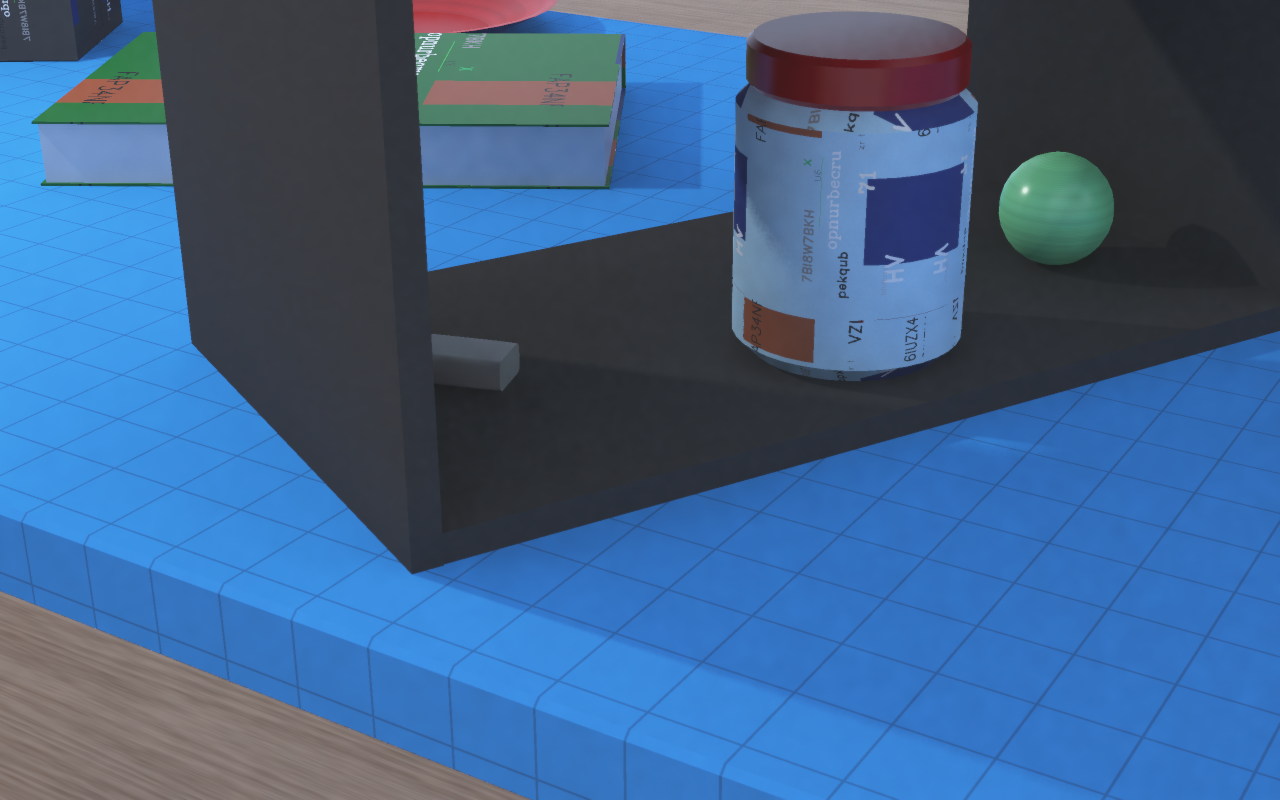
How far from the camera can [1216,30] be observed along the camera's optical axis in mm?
621

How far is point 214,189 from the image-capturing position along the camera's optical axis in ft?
1.792

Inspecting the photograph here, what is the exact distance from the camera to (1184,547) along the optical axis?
477 millimetres

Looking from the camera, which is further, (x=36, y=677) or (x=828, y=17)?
(x=36, y=677)

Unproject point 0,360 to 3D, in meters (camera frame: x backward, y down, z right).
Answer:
(-0.596, -0.013, -0.210)

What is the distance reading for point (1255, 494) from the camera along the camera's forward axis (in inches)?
19.87

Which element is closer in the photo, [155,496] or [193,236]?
[155,496]

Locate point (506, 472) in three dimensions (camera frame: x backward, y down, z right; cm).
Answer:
(-49.9, 2.0, -3.7)

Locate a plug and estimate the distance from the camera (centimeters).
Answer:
(474,362), 54.6 centimeters

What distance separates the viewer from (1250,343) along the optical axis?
604 mm

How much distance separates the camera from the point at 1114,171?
67.7 cm

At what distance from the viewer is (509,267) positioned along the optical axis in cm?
64.7

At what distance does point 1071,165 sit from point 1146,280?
48mm

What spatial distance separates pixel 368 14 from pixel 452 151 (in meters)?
0.347

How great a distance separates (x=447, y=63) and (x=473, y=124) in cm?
10.5

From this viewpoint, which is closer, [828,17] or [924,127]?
[924,127]

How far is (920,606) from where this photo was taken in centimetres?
45.1

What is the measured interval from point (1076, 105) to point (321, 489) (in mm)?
339
